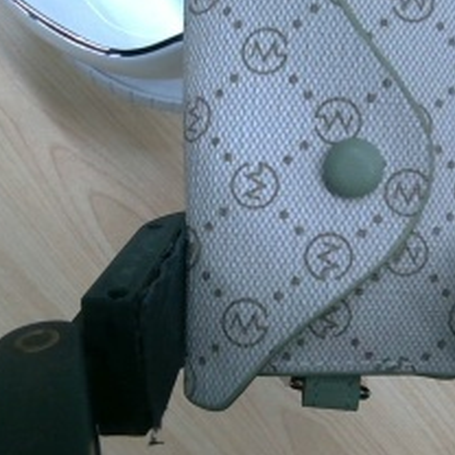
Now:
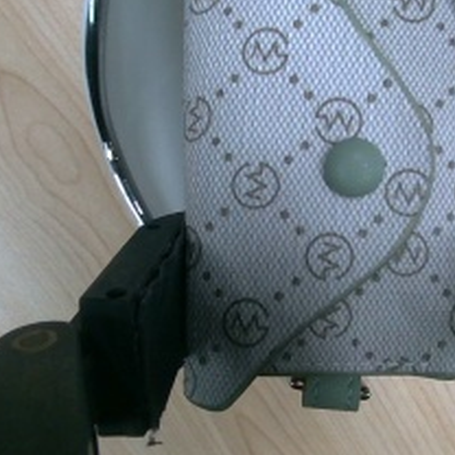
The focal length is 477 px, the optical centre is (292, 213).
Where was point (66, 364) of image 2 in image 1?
on the gripper
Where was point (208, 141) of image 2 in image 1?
moved
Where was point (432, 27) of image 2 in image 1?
moved
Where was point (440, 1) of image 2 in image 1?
moved
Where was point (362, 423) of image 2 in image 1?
hidden
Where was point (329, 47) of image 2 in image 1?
moved
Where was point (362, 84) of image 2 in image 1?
moved
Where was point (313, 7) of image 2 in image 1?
moved
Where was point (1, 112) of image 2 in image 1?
out of view
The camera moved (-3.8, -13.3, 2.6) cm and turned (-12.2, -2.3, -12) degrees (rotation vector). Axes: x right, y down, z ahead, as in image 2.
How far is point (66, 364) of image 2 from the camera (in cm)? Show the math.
Match in image 1: it moves with the camera, so can't triangulate
Depth by eye ~ 6.0 cm
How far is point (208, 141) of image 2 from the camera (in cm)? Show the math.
Match in image 1: it moved, so can't triangulate
Depth by eye ~ 8.4 cm
